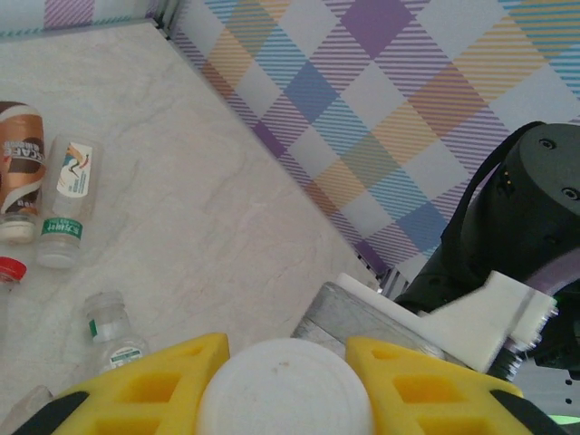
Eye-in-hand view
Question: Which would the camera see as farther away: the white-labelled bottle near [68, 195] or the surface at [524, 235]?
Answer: The white-labelled bottle near [68, 195]

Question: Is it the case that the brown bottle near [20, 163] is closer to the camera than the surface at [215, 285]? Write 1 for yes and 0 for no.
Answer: 1

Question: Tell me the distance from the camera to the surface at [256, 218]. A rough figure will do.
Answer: 25 inches

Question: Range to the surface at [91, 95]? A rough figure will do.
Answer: 22 inches

